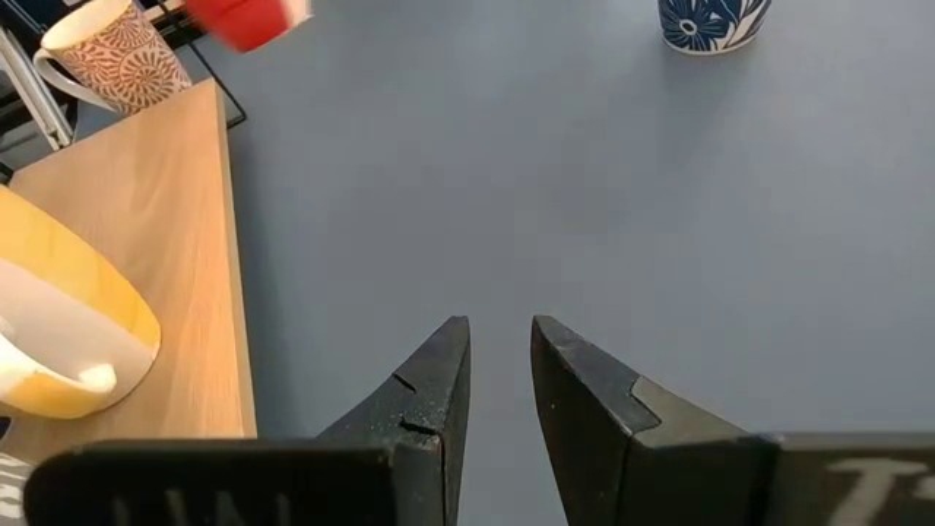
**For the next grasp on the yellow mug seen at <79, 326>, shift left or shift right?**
Left.

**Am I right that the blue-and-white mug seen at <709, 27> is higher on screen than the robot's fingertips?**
Yes.

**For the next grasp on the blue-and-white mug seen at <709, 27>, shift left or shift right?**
Right.

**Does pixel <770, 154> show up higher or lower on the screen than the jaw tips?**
Higher.

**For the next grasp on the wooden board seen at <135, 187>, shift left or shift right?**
Left.

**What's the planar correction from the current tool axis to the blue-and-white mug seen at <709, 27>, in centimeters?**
Right: 16 centimeters, then up: 9 centimeters.

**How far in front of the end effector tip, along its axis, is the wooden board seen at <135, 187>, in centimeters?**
26 centimeters.

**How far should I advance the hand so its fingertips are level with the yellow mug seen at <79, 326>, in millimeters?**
91 millimeters.

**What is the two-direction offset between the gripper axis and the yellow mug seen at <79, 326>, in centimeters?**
Left: 18 centimeters, then down: 4 centimeters.

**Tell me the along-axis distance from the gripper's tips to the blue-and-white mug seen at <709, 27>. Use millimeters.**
264 millimeters.

